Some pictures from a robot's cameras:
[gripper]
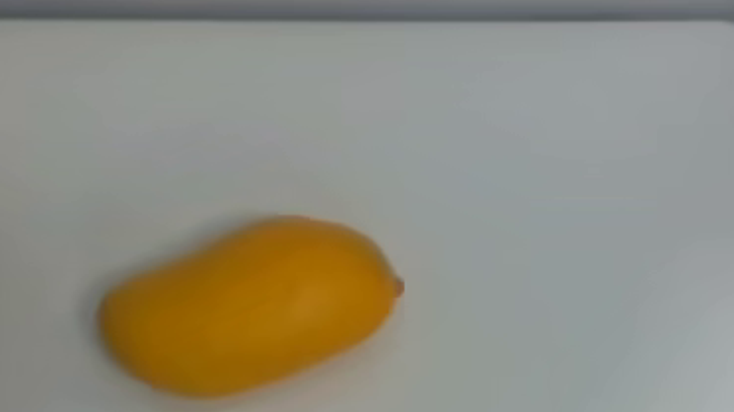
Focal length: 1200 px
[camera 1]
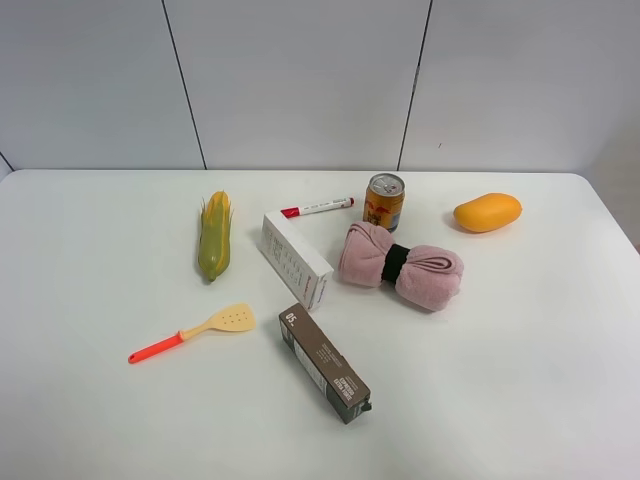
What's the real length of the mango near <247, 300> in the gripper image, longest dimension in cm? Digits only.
11.5
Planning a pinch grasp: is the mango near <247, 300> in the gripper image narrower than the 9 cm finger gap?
yes
